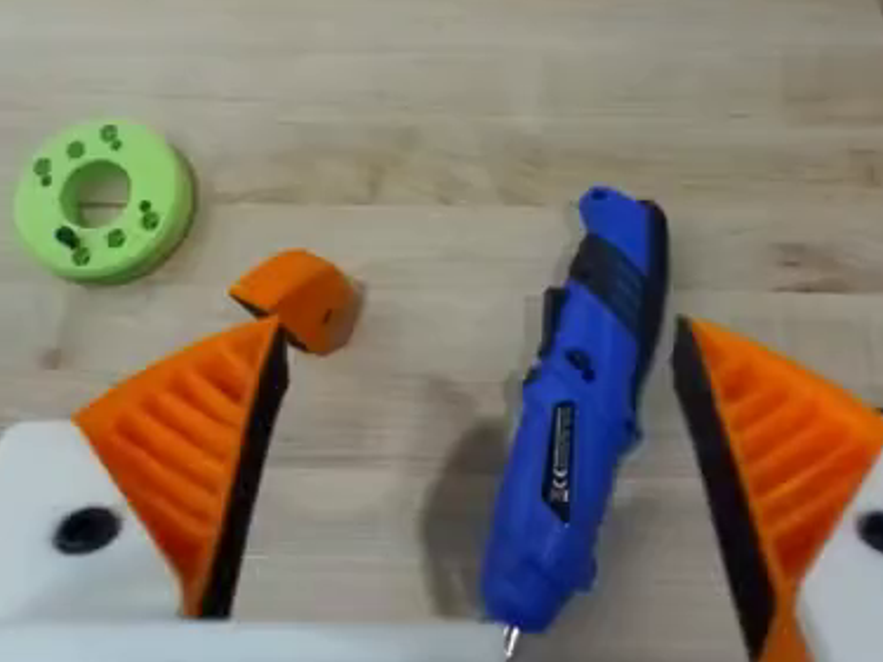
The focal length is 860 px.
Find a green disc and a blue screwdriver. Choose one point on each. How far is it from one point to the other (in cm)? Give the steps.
Green disc: at (107, 253), depth: about 43.8 cm
Blue screwdriver: at (603, 312), depth: about 39.5 cm
Difference across the image: about 24.8 cm
Depth difference = 43.8 - 39.5 = 4.3 cm
Distance = sqrt(difference across the image^2 + depth difference^2) = sqrt(24.8^2 + 4.3^2) = 25.2 cm
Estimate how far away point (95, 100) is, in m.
0.487
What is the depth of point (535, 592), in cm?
35.9
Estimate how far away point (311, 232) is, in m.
0.455
